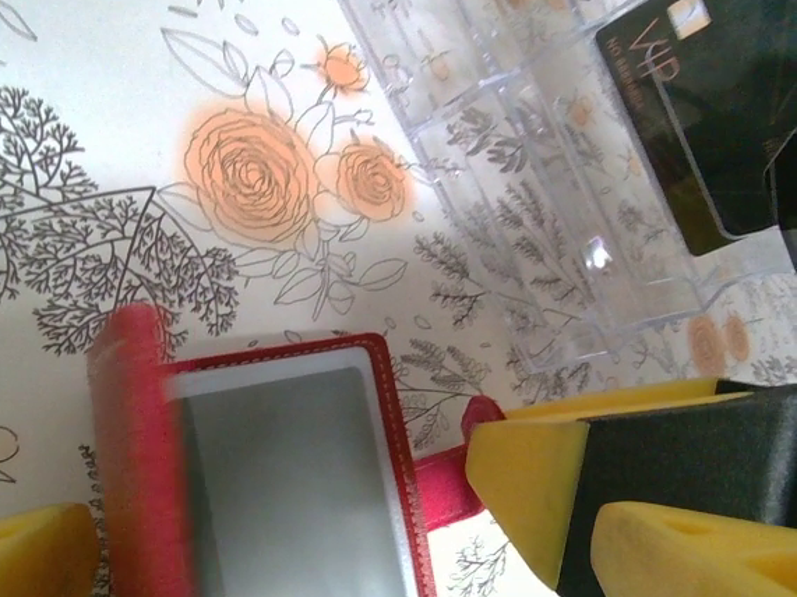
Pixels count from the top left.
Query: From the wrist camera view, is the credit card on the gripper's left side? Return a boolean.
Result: false
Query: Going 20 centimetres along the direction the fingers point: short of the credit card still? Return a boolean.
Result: false
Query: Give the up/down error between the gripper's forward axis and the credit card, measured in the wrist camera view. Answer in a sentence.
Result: The credit card is 5.7 centimetres up.
